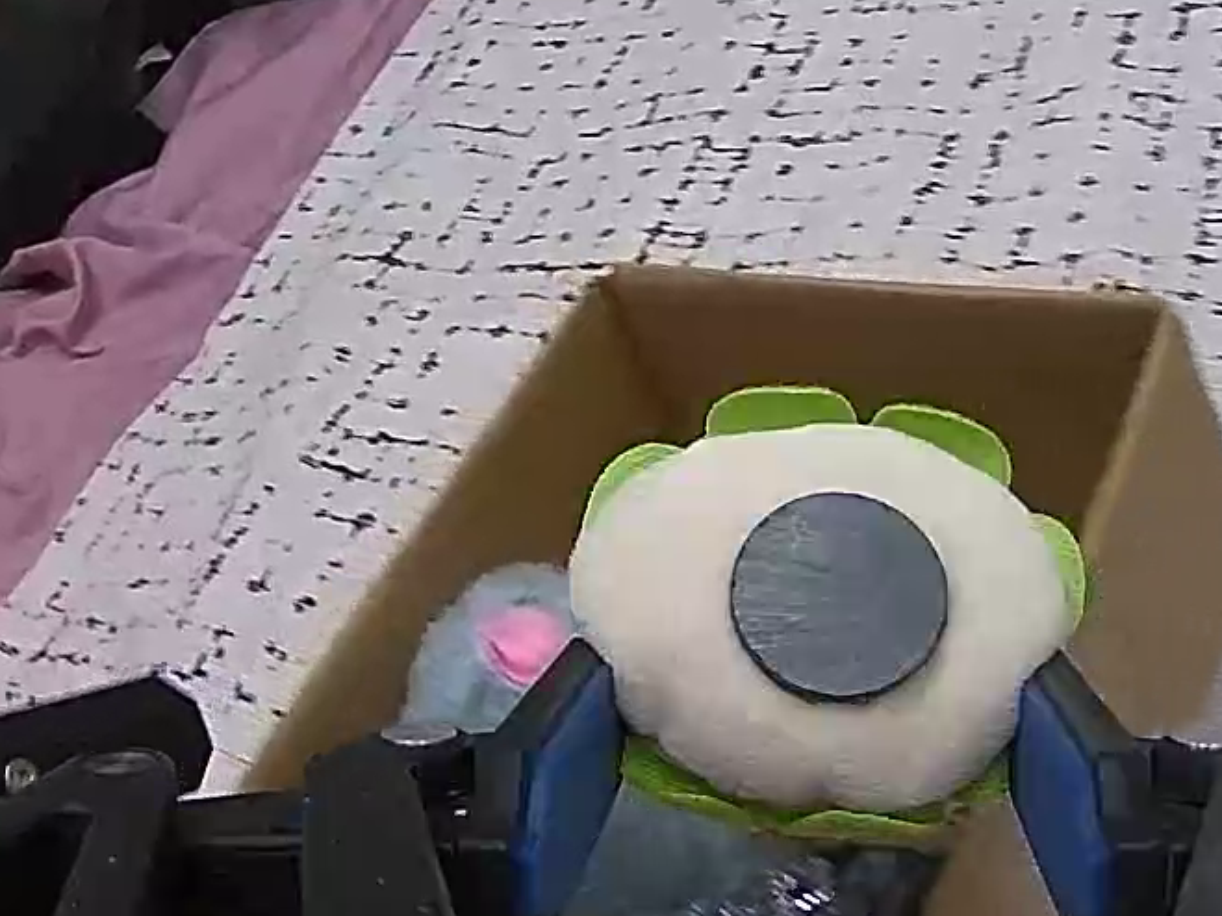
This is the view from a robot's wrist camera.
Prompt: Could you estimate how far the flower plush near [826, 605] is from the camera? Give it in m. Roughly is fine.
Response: It's about 0.14 meters away.

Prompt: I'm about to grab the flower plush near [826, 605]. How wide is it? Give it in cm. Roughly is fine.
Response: It measures about 5 centimeters.

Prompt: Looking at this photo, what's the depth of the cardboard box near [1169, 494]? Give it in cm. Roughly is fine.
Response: Its depth is about 26 centimeters.

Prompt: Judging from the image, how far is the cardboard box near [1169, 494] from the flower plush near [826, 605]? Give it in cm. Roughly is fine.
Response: 14 centimeters or so.

